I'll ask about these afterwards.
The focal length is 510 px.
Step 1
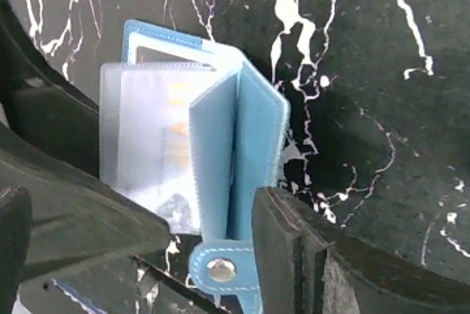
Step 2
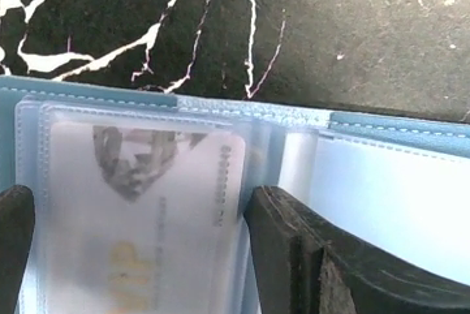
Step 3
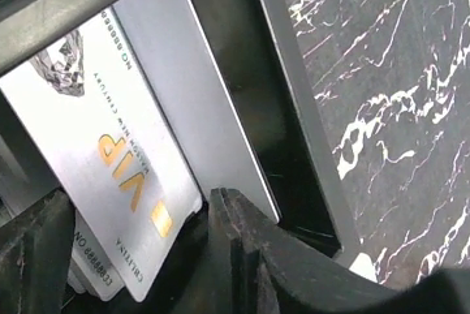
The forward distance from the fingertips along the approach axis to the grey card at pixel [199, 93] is 2.7 centimeters.
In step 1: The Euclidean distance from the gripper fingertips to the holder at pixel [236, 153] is 7.8 centimeters.
